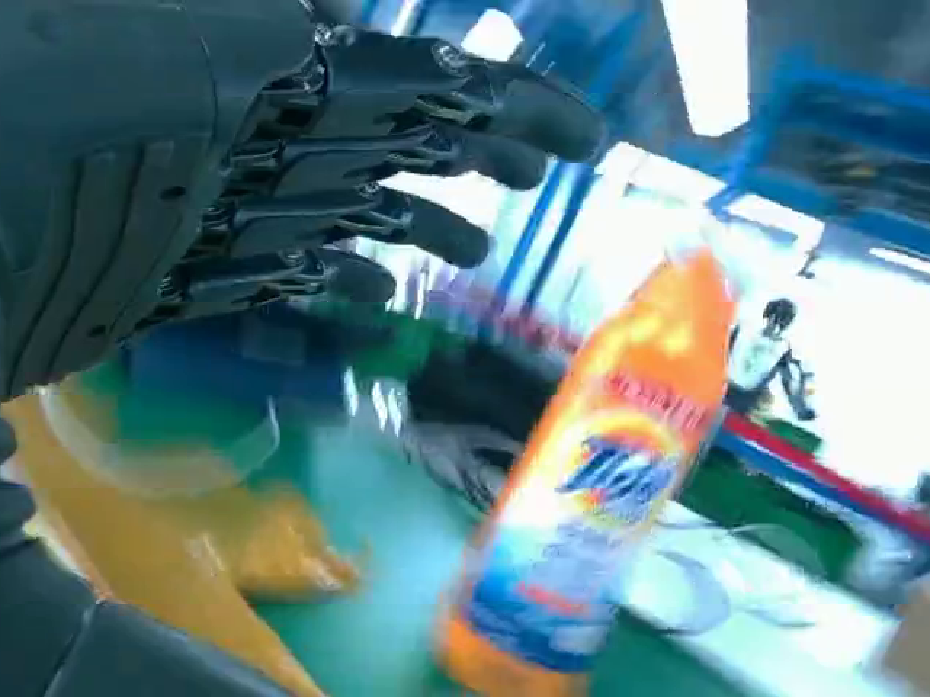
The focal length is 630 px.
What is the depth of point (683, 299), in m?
0.321
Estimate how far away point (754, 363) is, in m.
4.223
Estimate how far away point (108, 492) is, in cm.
36.8
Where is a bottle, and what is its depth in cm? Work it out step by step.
Position in the image: (605, 463)
Endpoints: (531, 441), (662, 504)
Size in the image = √((662 - 531)² + (504 - 441)²) = 145 px
Actual size ≈ 7.6 cm
Depth = focal length × actual size / size in the image = 630 × 7.6 / 145 = 33.0 cm
